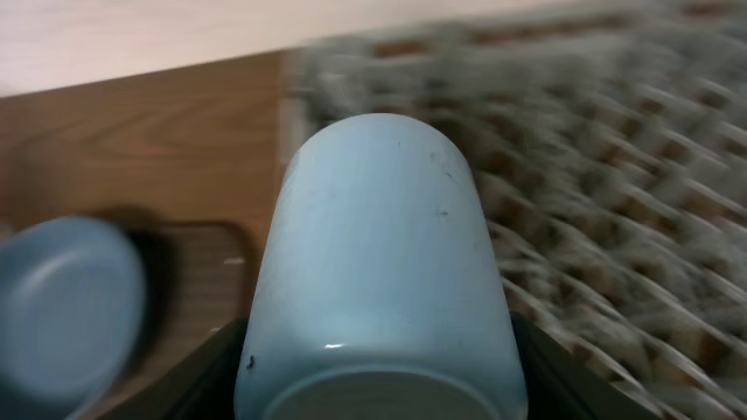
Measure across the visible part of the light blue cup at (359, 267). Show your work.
Real size ~ 5.6 cm
Opposite edges: (262, 267), (495, 267)
Size in pixels = 495 - 262 = 233 px
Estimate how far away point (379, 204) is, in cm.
8.7
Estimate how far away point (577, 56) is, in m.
0.38
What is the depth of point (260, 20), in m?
0.46
